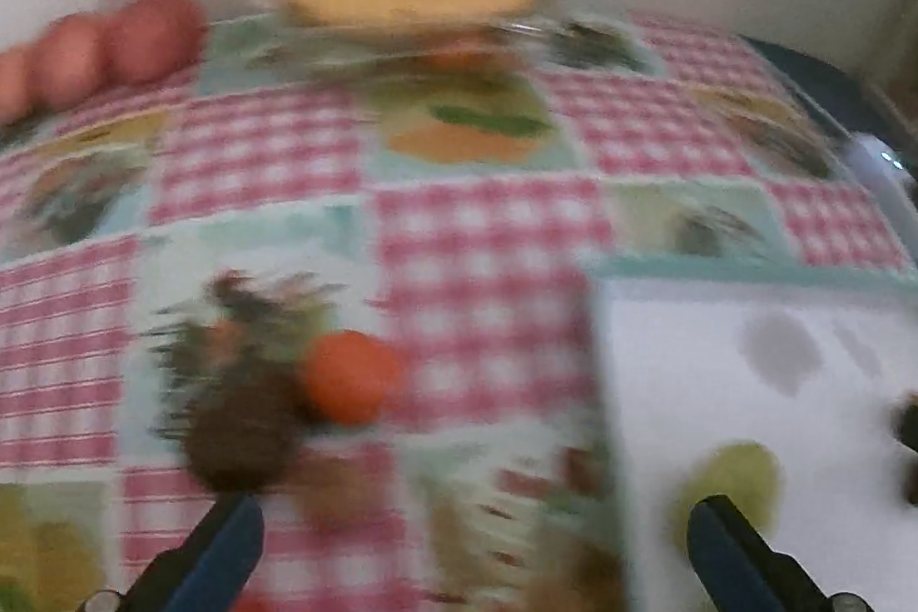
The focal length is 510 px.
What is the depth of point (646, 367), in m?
0.218
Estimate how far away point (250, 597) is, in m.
0.160
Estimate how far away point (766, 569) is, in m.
0.075
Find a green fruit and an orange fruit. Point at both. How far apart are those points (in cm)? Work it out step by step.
Green fruit: pixel (741, 471), depth ≈ 16.2 cm
Orange fruit: pixel (353, 374), depth ≈ 17.6 cm
Offset in the image plane ≈ 14.3 cm
Depth offset = 17.6 - 16.2 = 1.4 cm
Distance = √(offset in the image plane² + depth offset²) = √(14.3² + 1.4²) = 14.4 cm
